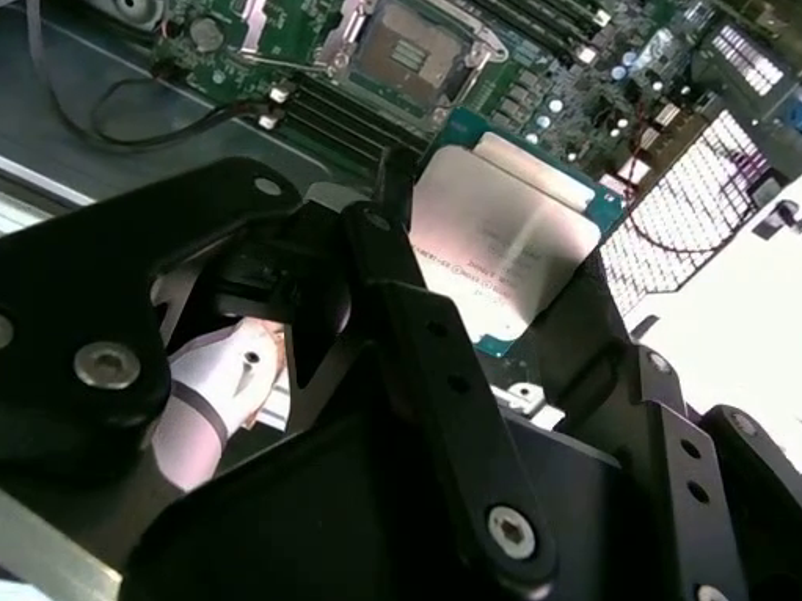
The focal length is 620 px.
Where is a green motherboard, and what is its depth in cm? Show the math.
Position in the image: (375, 19)
Opposite edges: (160, 42), (696, 42)
Span in pixels = 696 - 160 = 536 px
Physical span ≈ 32.0 cm
Depth = focal length × physical span / span in pixels = 620 × 32.0 / 536 = 37.0 cm
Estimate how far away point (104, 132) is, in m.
0.33
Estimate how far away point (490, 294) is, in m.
0.15
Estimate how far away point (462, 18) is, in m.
0.36
